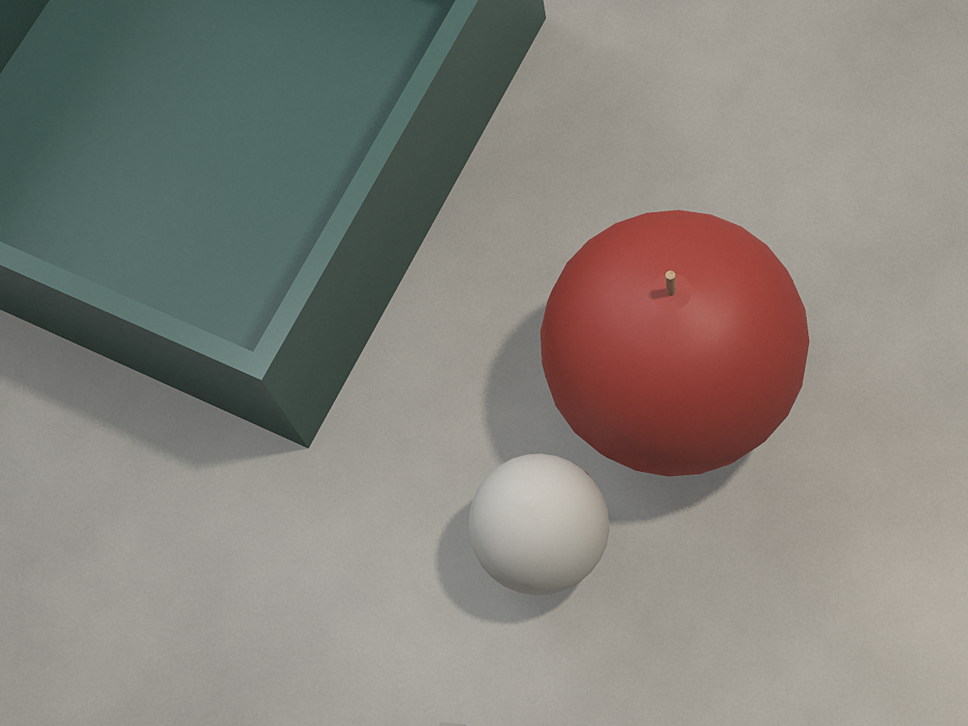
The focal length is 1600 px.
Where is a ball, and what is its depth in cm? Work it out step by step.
Pixel: (538, 524)
Endpoints: (538, 453), (538, 594)
Apparent span = 594 - 453 = 141 px
Actual span ≈ 3.9 cm
Distance from the camera = focal length × actual span / apparent span = 1600 × 3.9 / 141 = 44.3 cm
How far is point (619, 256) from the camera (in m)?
0.430
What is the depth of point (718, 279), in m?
0.421
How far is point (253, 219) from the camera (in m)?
0.521
